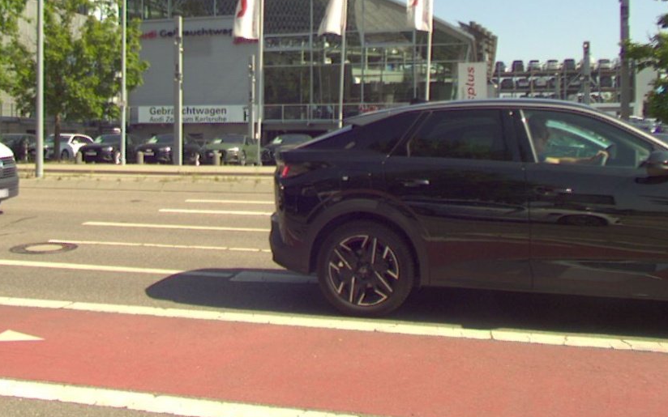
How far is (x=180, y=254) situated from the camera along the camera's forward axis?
9175mm

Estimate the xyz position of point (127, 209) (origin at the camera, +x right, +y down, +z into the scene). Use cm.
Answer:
(-359, 4, 1377)

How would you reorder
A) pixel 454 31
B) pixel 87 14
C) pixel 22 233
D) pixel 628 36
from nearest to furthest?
pixel 22 233
pixel 628 36
pixel 87 14
pixel 454 31

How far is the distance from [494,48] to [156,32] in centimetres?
2054

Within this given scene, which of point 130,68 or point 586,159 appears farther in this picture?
point 130,68

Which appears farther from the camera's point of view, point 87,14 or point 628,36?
point 87,14

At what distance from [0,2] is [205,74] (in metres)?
16.1

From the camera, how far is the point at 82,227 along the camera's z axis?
456 inches

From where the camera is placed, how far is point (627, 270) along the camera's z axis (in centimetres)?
596

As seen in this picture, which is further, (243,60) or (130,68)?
(243,60)

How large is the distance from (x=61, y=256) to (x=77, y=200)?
6.63 meters

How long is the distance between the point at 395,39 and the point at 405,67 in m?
1.81

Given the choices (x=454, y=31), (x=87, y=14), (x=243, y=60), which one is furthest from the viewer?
(x=243, y=60)

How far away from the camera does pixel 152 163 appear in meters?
33.0

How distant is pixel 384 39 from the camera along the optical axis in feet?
156

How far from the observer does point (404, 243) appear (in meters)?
6.29

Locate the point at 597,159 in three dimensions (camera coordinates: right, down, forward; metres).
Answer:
(2.11, -0.42, 7.12)

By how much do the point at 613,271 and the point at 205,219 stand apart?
25.1 feet

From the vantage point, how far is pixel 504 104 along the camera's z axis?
248 inches

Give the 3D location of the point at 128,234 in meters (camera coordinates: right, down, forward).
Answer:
(-2.81, 0.36, 10.85)

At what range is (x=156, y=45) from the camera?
49.7m

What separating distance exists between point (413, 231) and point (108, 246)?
4680 millimetres

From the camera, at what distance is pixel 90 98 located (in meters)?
30.5
